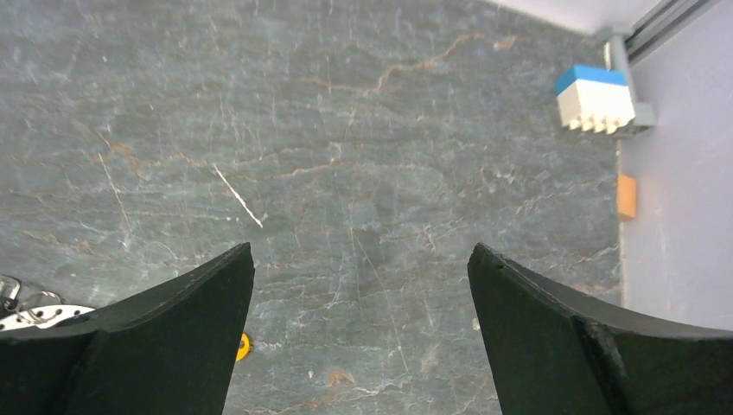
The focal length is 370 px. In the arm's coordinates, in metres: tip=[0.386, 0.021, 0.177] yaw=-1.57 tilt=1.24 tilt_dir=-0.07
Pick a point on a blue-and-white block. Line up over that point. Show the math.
Blue-and-white block: pixel (591, 88)
Going straight down, the gripper lands at: (321, 298)
Gap right in the image ≈ 0.272 m
Gap up in the image ≈ 0.216 m
Image right, in the arm's axes = (cos(yaw), sin(yaw)) = (cos(-1.57), sin(-1.57)) = (0.001, -1.000)
Image up, in the arm's axes = (-sin(yaw), cos(yaw)) = (1.000, 0.001)
Move = gap right × image right + gap up × image up = 0.272 × (0.001, -1.000) + 0.216 × (1.000, 0.001) = (0.216, -0.272) m
Goal = tip + move = (0.386, 0.021) + (0.216, -0.272) = (0.602, -0.251) m
Distance to move = √(0.216² + (-0.272)²) = 0.347 m
Already lined up (within 0.02 m)? 0.347 ≥ 0.02, so no
